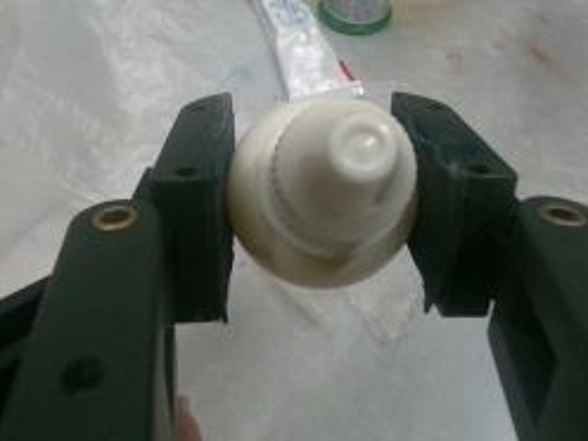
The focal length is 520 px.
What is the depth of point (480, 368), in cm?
16.9
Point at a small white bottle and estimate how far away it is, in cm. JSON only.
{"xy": [328, 197], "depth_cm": 8.1}
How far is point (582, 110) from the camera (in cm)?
23.8
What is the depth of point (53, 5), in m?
0.261
